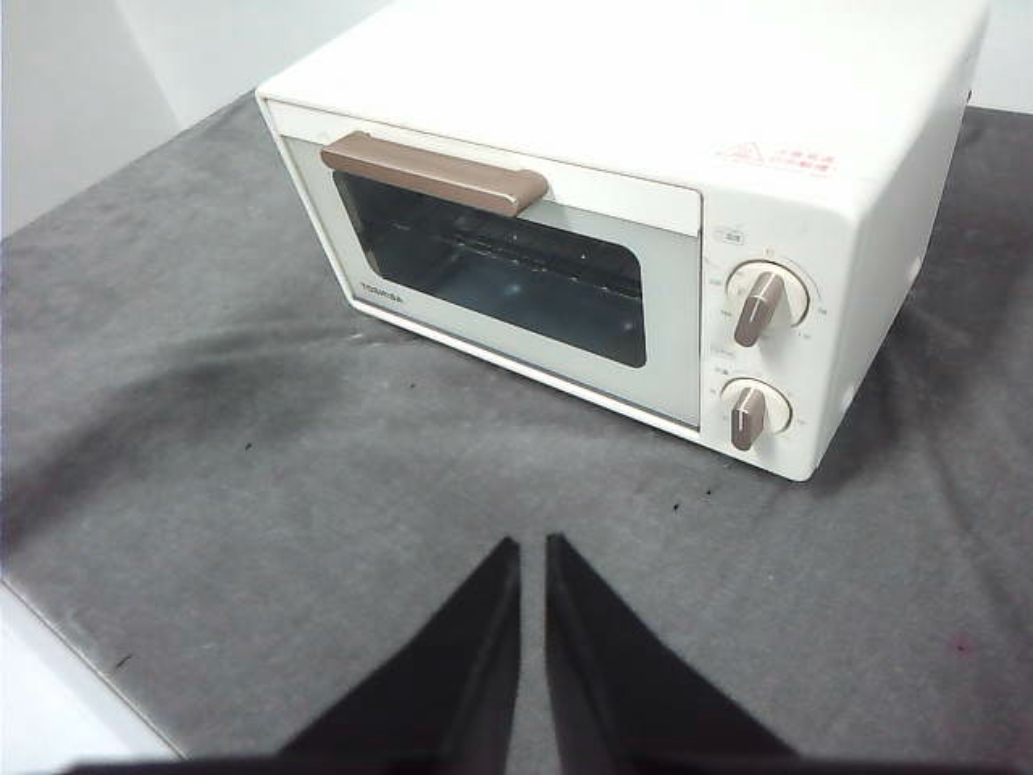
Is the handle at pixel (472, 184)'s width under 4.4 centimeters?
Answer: Yes
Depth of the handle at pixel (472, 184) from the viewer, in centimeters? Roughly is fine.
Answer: 36
